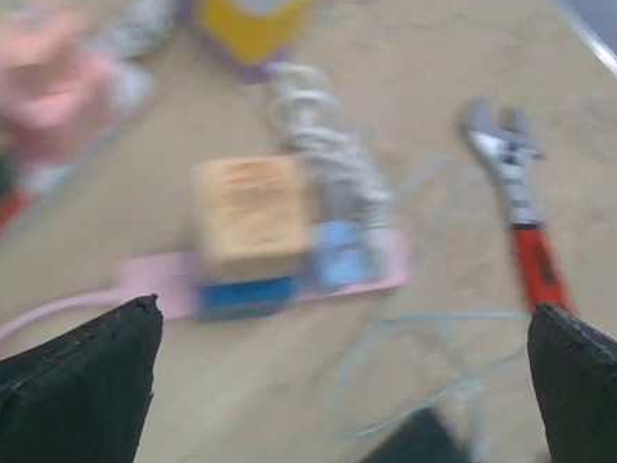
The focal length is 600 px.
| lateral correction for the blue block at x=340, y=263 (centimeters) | 1.6 left |
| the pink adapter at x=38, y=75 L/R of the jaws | left |
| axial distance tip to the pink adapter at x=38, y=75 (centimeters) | 19.3 |
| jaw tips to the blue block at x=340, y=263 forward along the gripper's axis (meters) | 0.158 |
